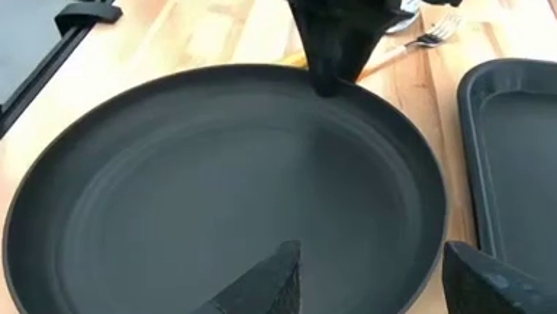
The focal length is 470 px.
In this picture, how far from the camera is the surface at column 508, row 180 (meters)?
0.321 m
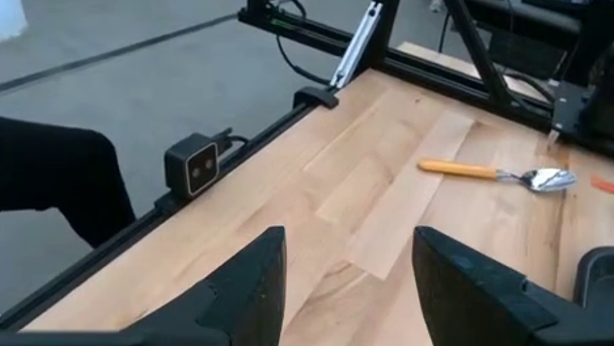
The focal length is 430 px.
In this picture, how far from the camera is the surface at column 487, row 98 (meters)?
0.661 m
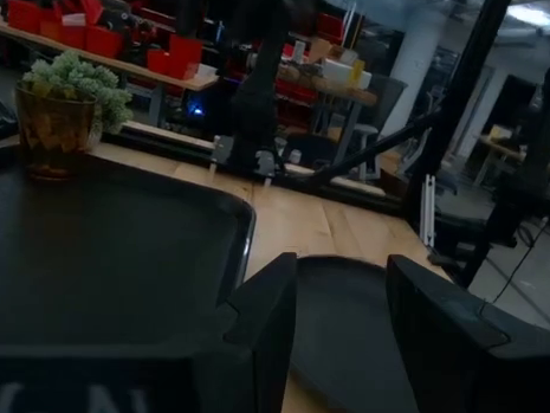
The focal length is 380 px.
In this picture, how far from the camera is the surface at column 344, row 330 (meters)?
0.392 m
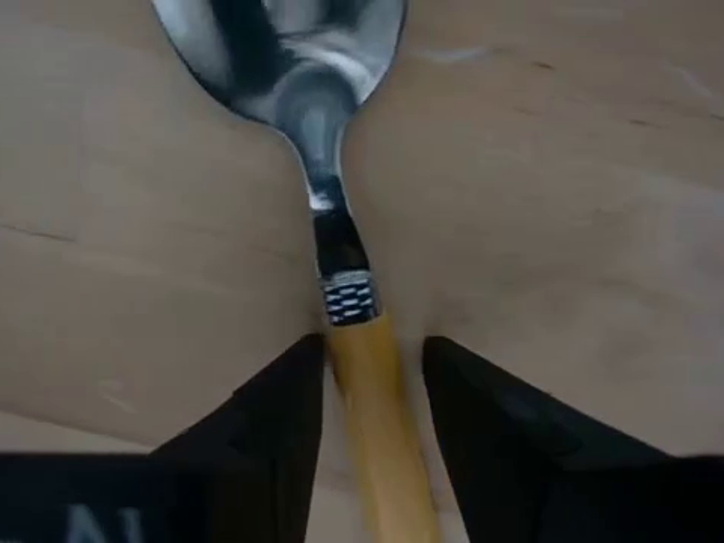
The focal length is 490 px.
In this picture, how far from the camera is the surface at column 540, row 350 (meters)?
0.108 m
